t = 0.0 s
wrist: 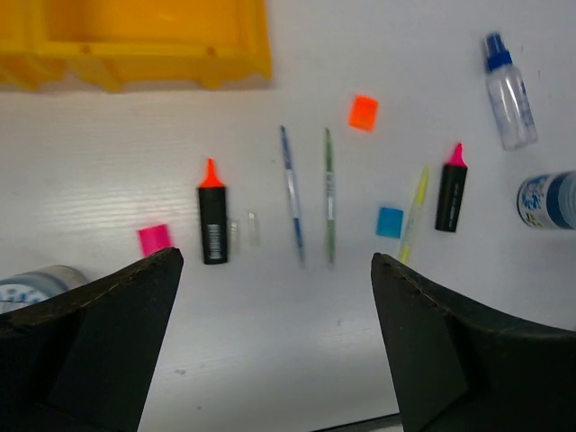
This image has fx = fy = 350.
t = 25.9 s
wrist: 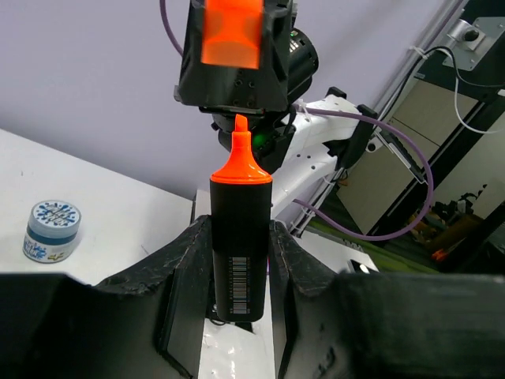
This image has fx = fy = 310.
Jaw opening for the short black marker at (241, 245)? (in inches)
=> Approx. 1.0 in
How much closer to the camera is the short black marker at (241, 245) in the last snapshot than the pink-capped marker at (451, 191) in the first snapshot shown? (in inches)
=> 9.4 in
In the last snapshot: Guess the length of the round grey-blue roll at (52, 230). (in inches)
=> Approx. 3.6 in
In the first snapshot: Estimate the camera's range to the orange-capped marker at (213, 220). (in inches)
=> Approx. 13.0 in
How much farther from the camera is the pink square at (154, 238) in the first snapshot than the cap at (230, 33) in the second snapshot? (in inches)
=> 7.2 in
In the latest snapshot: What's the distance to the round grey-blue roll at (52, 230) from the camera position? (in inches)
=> Approx. 16.7 in
